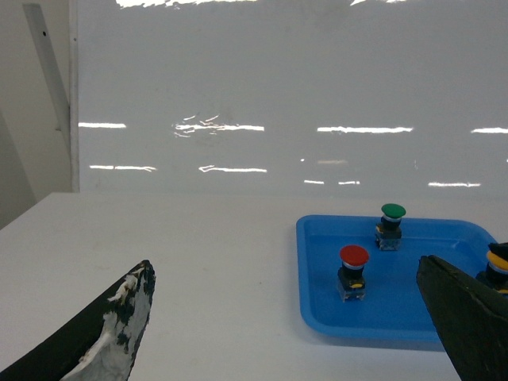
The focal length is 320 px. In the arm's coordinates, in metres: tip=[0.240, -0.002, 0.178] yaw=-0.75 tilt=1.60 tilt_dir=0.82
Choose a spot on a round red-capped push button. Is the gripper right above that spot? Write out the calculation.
Round red-capped push button: at (353, 254)
Going straight down, the gripper lands: below the image
Gap right in the image ≈ 0.118 m
Gap up in the image ≈ 0.262 m
Image right, in the arm's axes = (cos(yaw), sin(yaw)) = (cos(-0.75), sin(-0.75)) = (0.732, -0.682)
Image up, in the arm's axes = (-sin(yaw), cos(yaw)) = (0.682, 0.732)
Move = gap right × image right + gap up × image up = 0.118 × (0.732, -0.682) + 0.262 × (0.682, 0.732) = (0.265, 0.111) m
Target = tip + move = (0.240, -0.002) + (0.265, 0.111) = (0.505, 0.109) m
Distance to move = √(0.265² + 0.111²) = 0.287 m
Lined up (within 0.02 m)? 0.287 ≥ 0.02, so no
